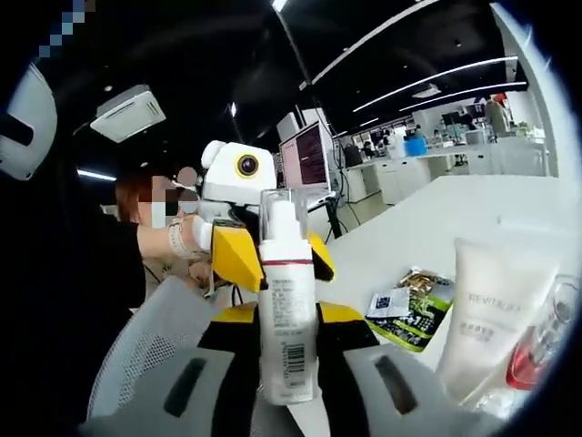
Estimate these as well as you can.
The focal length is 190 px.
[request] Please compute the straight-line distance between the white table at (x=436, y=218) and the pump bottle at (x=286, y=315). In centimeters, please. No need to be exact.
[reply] ~55 centimeters
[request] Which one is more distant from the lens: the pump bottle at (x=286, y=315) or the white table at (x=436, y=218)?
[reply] The white table
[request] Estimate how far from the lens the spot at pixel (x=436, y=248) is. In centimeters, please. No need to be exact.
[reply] ~32 centimeters
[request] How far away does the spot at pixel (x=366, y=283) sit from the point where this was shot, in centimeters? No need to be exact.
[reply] ~33 centimeters
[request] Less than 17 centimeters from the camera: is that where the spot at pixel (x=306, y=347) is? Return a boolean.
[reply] True
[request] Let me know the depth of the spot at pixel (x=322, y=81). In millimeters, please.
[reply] ~3067 millimeters
